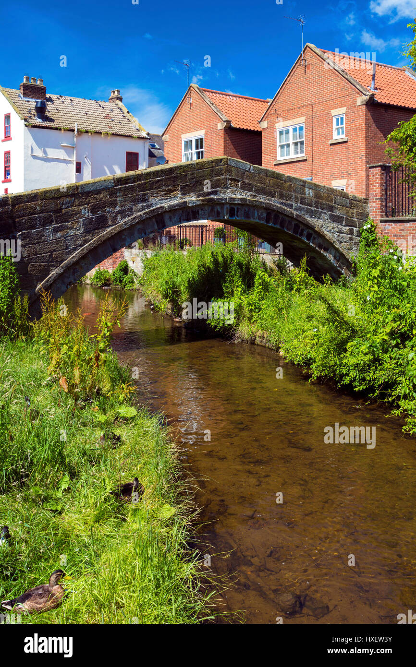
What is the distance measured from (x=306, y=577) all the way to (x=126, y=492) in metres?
1.68

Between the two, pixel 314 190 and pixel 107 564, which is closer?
pixel 107 564

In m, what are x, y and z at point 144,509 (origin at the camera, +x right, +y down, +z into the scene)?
(-0.53, 1.47, 4.50)

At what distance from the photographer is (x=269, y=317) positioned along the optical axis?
1221cm

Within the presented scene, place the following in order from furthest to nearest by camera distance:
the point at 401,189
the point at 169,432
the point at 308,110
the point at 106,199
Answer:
the point at 308,110 > the point at 401,189 > the point at 106,199 > the point at 169,432

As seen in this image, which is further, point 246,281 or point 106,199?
point 246,281

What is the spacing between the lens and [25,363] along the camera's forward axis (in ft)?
23.3

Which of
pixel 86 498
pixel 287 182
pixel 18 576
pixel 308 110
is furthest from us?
pixel 308 110

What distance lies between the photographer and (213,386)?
954cm

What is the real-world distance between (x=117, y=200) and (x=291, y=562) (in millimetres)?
8076

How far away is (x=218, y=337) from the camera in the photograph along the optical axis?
13953 mm

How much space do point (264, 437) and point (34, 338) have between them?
3.74 meters

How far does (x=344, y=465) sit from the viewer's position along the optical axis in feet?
20.7

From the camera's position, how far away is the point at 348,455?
6.64 m

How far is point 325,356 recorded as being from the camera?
8891 millimetres

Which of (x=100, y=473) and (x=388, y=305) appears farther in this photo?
(x=388, y=305)

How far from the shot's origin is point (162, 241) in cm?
2734

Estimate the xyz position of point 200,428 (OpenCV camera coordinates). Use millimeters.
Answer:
(-103, 1311, 7480)

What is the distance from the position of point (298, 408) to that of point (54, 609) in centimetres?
551

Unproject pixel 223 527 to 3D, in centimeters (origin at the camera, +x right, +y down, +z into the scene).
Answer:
(14, 177, 493)

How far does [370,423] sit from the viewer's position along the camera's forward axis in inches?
299

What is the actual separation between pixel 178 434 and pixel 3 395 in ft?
7.74

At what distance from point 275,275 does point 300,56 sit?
13.7 meters
